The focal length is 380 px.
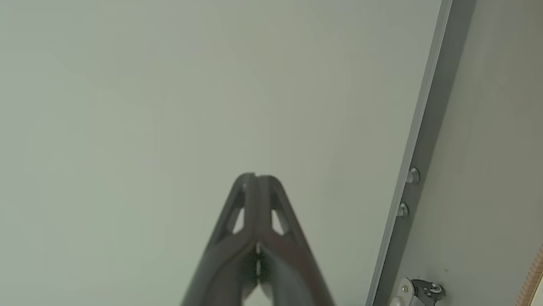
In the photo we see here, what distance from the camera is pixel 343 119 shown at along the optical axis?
0.73m

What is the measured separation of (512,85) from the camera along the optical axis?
0.62 metres

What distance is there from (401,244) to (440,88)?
1.331 ft

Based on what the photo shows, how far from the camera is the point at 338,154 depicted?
0.77 m

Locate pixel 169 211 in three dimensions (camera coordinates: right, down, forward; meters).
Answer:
(-0.209, 0.119, 0.759)

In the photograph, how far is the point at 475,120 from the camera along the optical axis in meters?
0.70

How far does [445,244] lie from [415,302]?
202mm

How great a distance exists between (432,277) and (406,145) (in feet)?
1.01

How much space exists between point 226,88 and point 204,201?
0.797 ft

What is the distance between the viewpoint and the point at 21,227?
712 mm

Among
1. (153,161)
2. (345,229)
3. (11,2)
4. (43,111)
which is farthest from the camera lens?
(345,229)

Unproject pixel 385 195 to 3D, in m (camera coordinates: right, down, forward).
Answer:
(0.248, 0.094, 0.845)

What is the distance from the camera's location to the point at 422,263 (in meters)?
0.89

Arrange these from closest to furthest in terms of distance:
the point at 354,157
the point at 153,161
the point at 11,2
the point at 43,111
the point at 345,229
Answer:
the point at 11,2, the point at 43,111, the point at 153,161, the point at 354,157, the point at 345,229

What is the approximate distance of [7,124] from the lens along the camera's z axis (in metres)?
0.61

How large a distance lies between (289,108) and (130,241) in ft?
1.42

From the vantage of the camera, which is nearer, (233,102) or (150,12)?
(150,12)

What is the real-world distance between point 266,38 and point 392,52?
229 mm

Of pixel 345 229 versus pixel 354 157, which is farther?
pixel 345 229

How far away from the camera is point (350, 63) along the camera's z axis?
68.3 centimetres

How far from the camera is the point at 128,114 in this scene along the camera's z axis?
25.54 inches

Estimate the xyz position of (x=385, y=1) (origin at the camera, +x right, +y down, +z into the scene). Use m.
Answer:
(0.188, -0.251, 0.642)

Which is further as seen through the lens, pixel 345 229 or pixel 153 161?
pixel 345 229
